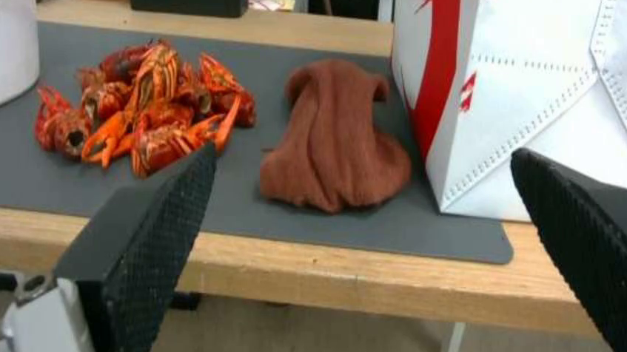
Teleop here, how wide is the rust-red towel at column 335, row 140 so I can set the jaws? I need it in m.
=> I'd put it at 0.114 metres.
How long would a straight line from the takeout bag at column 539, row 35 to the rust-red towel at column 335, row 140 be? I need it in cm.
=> They're about 15.5 centimetres apart.
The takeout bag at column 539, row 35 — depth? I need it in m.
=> Close to 0.247 metres.
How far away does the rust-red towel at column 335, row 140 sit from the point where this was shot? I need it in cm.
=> The camera is 28.8 centimetres from the rust-red towel at column 335, row 140.
